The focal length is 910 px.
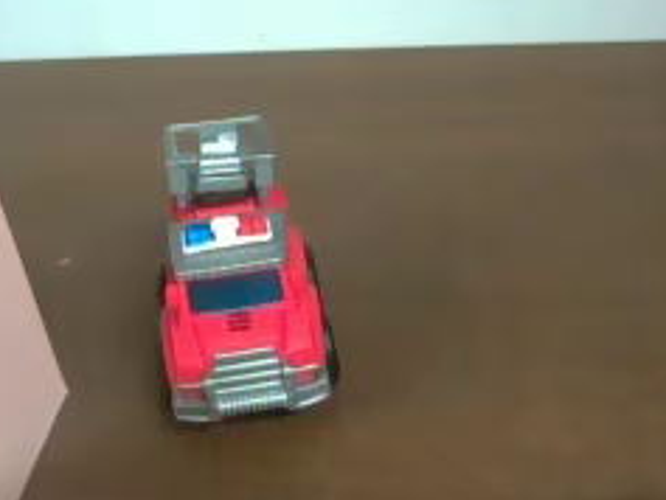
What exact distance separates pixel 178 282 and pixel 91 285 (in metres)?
0.117

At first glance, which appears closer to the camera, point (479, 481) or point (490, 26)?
point (479, 481)

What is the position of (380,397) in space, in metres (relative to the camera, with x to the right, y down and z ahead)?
(0.018, 0.056, 0.342)

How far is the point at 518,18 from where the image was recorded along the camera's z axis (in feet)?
1.990

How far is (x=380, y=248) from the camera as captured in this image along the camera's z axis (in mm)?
424

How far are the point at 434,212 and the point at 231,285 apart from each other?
16.1cm

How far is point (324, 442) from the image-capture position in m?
0.325

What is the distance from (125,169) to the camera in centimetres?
50.3

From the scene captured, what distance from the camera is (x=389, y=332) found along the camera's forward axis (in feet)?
1.225

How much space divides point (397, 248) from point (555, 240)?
0.072 metres

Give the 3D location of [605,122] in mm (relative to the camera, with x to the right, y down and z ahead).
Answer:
(150, -70, 509)

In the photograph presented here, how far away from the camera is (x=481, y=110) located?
529 mm

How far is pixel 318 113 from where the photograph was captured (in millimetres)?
541

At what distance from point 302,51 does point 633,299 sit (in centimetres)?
31.8

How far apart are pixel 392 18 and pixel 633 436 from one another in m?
0.376

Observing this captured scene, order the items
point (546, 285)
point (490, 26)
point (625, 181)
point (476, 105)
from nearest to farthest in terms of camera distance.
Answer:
point (546, 285) → point (625, 181) → point (476, 105) → point (490, 26)

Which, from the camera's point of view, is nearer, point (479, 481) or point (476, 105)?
point (479, 481)

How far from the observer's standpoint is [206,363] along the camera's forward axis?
310mm

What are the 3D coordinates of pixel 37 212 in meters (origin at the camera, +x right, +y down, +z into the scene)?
(-0.152, -0.019, 0.472)

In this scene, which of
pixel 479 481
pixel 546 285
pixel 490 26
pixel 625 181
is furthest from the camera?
pixel 490 26

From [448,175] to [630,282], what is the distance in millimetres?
119

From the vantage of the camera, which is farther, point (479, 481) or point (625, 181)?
point (625, 181)

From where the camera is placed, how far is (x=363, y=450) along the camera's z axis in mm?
321
